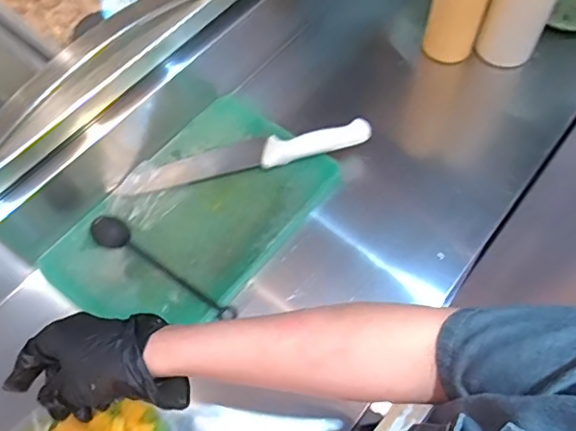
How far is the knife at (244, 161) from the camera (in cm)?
64.8
